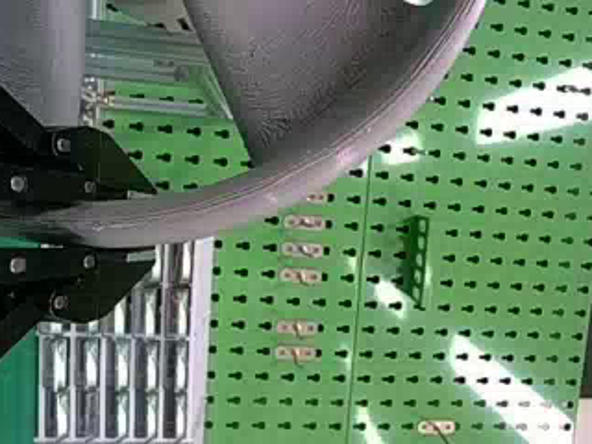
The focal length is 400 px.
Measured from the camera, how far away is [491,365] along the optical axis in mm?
790

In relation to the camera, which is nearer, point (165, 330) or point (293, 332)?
point (165, 330)

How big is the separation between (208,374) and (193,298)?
246 millimetres

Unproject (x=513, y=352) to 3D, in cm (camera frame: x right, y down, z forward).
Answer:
(44.6, 26.8, 78.9)

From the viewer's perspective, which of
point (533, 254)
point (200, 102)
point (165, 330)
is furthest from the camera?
point (533, 254)

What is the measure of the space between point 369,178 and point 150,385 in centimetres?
50.1

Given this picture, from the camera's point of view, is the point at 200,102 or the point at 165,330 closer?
the point at 165,330

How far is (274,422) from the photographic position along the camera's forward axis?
769 mm

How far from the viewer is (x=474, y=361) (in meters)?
0.79

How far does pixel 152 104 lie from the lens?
2.285 ft

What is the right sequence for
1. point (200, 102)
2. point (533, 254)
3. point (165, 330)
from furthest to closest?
1. point (533, 254)
2. point (200, 102)
3. point (165, 330)

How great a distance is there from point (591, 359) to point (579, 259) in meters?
0.30

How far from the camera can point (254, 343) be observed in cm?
75.7

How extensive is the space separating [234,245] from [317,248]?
0.15 m

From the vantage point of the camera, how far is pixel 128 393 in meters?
0.59

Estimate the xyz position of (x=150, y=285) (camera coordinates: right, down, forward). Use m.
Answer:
(-0.206, 0.091, 0.578)

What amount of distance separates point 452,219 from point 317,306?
0.31 m

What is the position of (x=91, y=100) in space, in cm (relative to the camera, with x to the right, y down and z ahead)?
(-33.2, -19.8, 66.6)

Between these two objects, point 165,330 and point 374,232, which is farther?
point 374,232

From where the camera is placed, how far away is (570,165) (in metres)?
0.77

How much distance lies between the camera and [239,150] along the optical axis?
0.73 metres

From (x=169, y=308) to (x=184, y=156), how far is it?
28.0cm

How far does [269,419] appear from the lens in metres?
0.77
